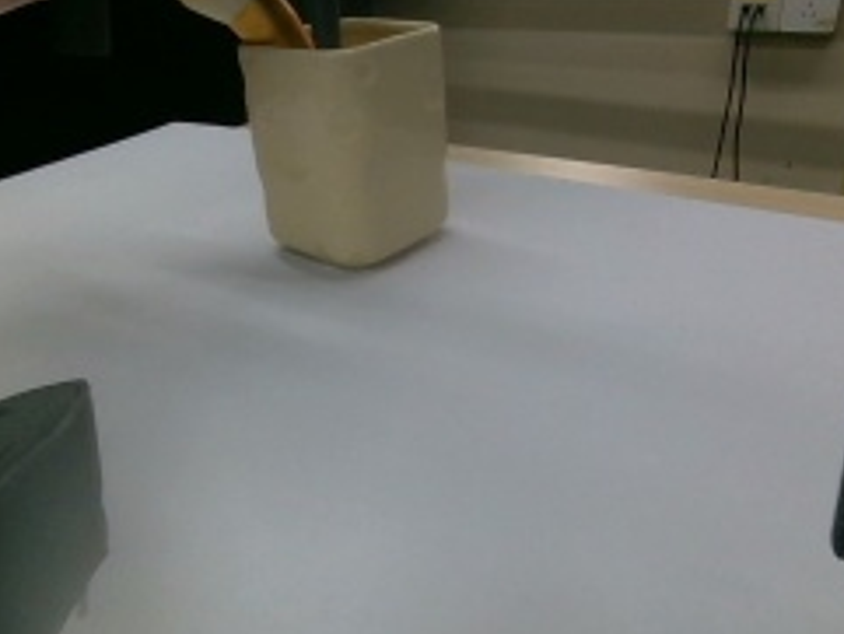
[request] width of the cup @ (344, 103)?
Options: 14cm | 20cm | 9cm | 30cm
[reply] 9cm
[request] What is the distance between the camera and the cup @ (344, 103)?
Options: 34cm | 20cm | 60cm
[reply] 34cm
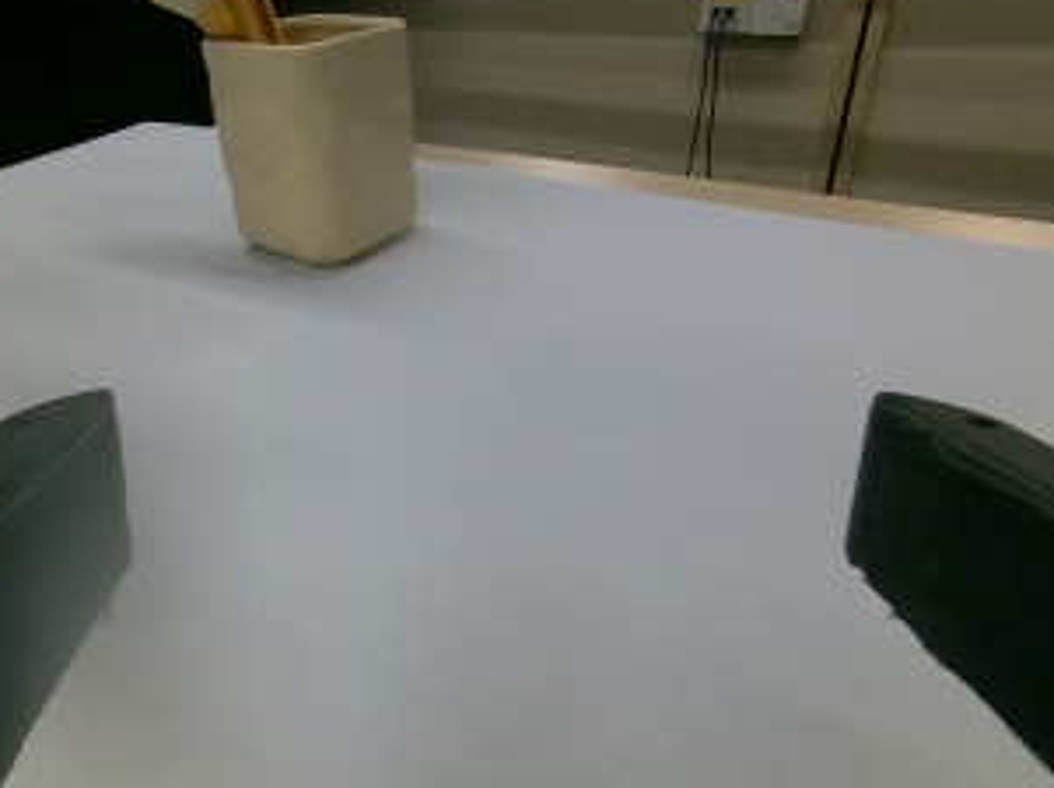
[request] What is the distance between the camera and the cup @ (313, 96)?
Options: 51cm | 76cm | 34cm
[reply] 34cm
